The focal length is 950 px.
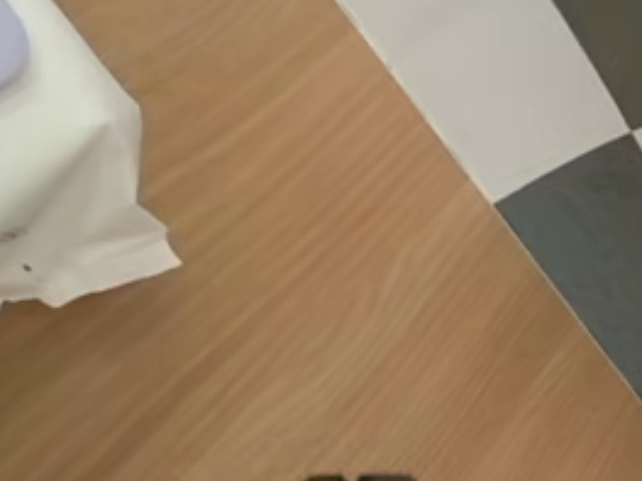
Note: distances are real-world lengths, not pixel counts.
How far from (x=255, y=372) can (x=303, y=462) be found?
0.036 metres

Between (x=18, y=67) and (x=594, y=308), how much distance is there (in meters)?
0.274

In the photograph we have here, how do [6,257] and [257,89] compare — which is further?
[257,89]

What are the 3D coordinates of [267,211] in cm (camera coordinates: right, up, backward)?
(-1.9, 1.1, -35.9)

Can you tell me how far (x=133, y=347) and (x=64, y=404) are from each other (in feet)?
0.092

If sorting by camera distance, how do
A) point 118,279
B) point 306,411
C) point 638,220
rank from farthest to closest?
1. point 638,220
2. point 306,411
3. point 118,279

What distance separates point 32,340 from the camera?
0.300m

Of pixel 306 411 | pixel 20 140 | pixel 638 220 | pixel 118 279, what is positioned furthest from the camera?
pixel 638 220

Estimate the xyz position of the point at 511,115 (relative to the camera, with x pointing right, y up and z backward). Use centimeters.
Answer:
(8.0, 5.2, -39.1)

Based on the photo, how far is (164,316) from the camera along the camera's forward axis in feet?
1.065

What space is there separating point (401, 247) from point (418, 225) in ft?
0.048

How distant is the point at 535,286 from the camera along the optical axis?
1.383ft

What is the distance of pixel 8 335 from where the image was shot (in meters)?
0.297

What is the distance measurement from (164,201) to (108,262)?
5.9cm

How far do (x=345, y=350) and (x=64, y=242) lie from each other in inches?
4.87

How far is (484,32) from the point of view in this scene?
37.7cm

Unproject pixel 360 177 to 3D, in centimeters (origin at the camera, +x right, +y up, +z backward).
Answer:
(1.7, 2.6, -38.7)

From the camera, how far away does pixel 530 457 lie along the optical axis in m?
0.388

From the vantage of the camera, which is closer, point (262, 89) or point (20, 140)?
point (20, 140)

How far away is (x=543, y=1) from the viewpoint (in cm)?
35.0

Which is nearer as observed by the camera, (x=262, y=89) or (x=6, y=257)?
(x=6, y=257)

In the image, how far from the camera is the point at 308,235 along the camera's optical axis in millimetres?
365

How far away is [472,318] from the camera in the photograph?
0.395 metres
